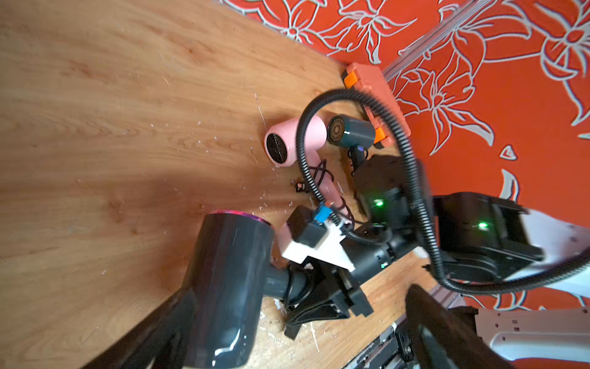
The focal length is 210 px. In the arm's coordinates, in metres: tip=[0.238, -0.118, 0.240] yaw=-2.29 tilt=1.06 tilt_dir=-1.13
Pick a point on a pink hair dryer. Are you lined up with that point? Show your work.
Pink hair dryer: pixel (279, 137)
Going straight down, the gripper lands at: (227, 292)
Error right in the image ≈ 0.081 m
Error up in the image ≈ 0.223 m
Image right, in the arm's axes = (cos(yaw), sin(yaw)) = (cos(-2.29), sin(-2.29)) = (-0.659, -0.752)
Image up, in the arm's axes = (-sin(yaw), cos(yaw)) = (0.752, -0.659)
Move = error right × image right + error up × image up = 0.081 × (-0.659, -0.752) + 0.223 × (0.752, -0.659) = (0.114, -0.208) m
New position = tip + move = (0.238, -0.118) + (0.114, -0.208) = (0.352, -0.326) m
Distance to move = √(0.114² + (-0.208)²) = 0.237 m
Lined up (within 0.02 m)? 0.237 ≥ 0.02, so no
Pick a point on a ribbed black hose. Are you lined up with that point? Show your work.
Ribbed black hose: pixel (468, 288)
Going straight down, the gripper lands at: (227, 292)
Error right in the image ≈ 0.231 m
Error up in the image ≈ 0.002 m
Image right, in the arm's axes = (cos(yaw), sin(yaw)) = (cos(-2.29), sin(-2.29)) = (-0.659, -0.752)
Image up, in the arm's axes = (-sin(yaw), cos(yaw)) = (0.752, -0.659)
Move = error right × image right + error up × image up = 0.231 × (-0.659, -0.752) + 0.002 × (0.752, -0.659) = (-0.151, -0.175) m
New position = tip + move = (0.238, -0.118) + (-0.151, -0.175) = (0.087, -0.293) m
Distance to move = √((-0.151)² + (-0.175)²) = 0.231 m
Lined up (within 0.02 m)? 0.231 ≥ 0.02, so no
